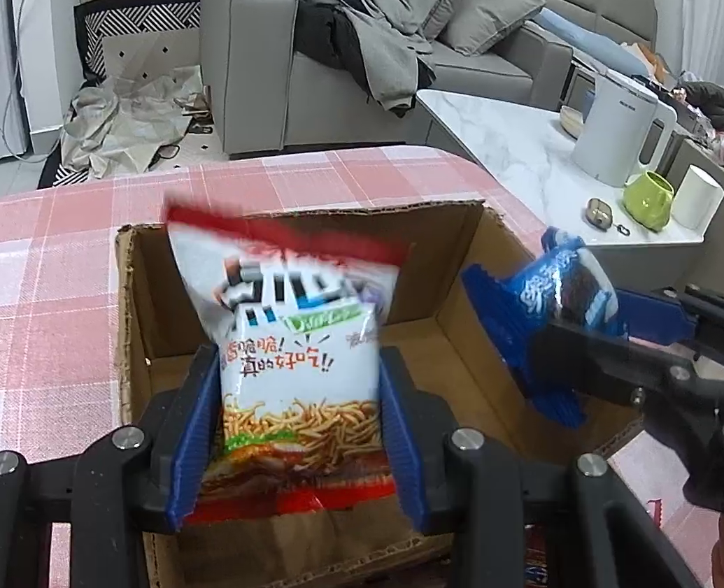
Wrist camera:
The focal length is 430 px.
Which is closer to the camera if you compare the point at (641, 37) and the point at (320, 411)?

the point at (320, 411)

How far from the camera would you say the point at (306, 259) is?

0.122 metres

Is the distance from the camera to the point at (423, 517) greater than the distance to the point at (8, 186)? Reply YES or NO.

NO

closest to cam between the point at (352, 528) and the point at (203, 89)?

the point at (352, 528)

